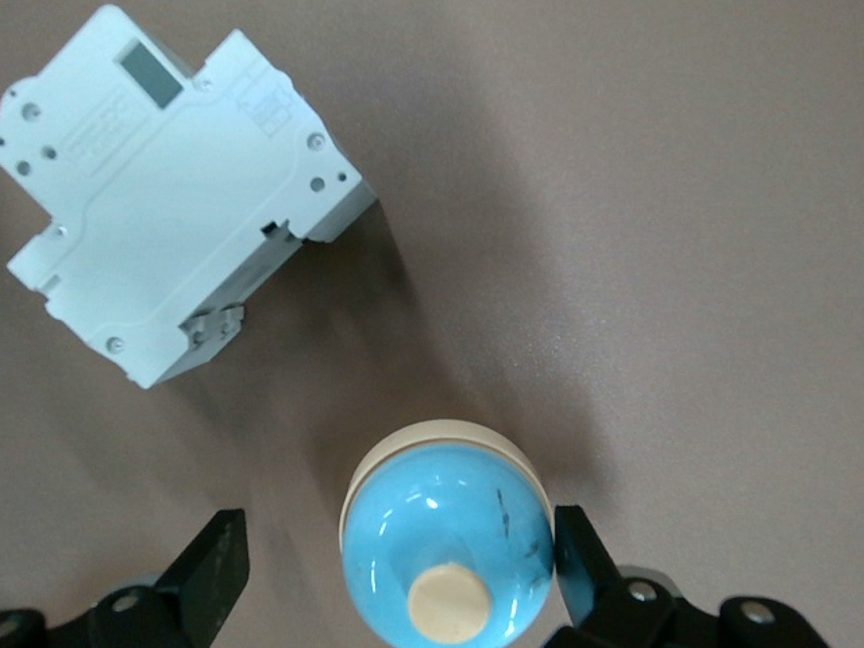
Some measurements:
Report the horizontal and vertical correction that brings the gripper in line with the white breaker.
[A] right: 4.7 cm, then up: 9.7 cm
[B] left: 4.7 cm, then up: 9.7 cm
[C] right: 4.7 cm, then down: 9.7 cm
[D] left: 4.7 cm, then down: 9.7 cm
B
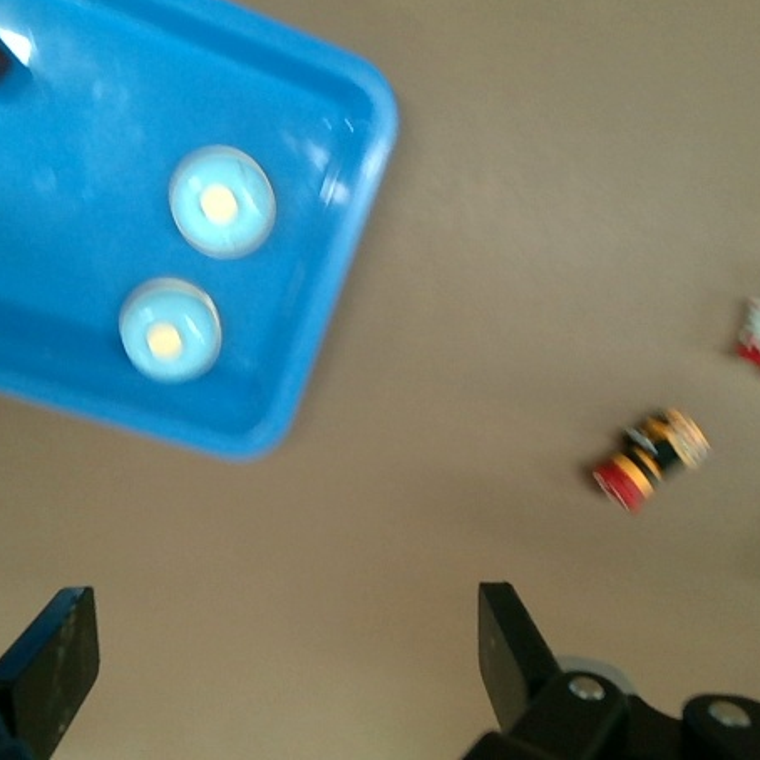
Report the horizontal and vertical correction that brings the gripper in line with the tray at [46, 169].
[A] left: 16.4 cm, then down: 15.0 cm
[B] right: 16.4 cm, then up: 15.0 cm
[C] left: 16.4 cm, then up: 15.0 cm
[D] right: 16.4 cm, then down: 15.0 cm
C
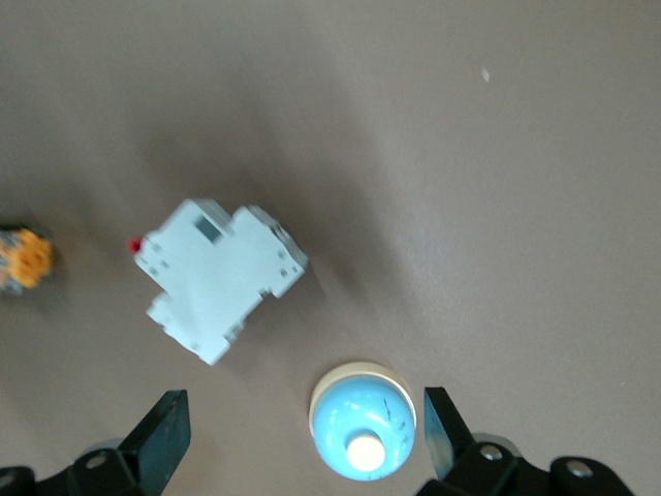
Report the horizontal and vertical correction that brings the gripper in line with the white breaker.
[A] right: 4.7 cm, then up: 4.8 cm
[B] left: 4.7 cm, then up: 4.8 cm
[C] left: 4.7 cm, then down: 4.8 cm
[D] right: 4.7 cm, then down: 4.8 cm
B
